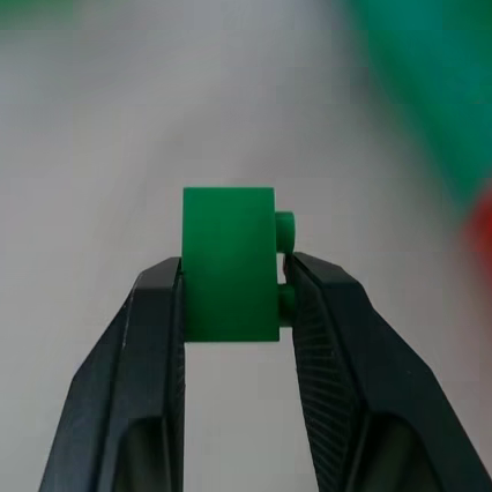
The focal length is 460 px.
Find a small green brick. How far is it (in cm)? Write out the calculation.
Pixel: (229, 260)
Edges: (237, 187), (237, 342)
Apparent size = 342 − 187 = 155 px
Real size ≈ 3.1 cm
Distance = focal length × real size ÷ apparent size = 460 × 3.1 ÷ 155 = 9.2 cm
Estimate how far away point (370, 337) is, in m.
0.07
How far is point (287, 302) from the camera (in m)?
0.09
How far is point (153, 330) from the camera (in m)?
0.07
